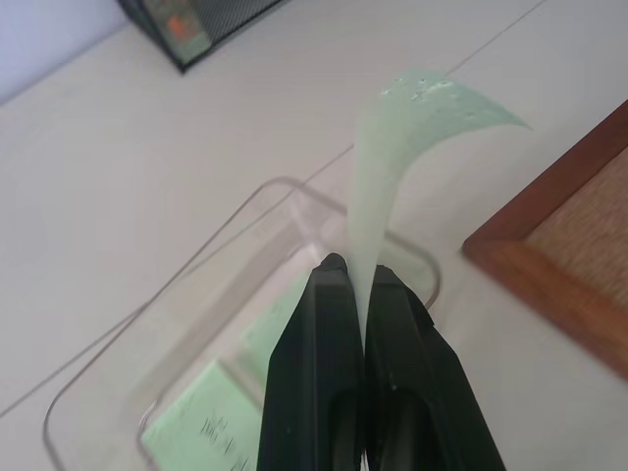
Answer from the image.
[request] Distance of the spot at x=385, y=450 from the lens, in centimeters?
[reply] ~6.2 centimeters
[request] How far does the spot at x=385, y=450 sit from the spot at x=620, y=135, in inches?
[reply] ~8.8 inches
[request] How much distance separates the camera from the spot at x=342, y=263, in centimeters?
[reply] ~8.6 centimeters
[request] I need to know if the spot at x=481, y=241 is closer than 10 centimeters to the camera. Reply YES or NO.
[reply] NO
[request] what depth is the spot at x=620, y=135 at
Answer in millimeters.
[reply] ~201 millimeters
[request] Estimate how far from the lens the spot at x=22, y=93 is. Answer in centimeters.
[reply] ~48.1 centimeters
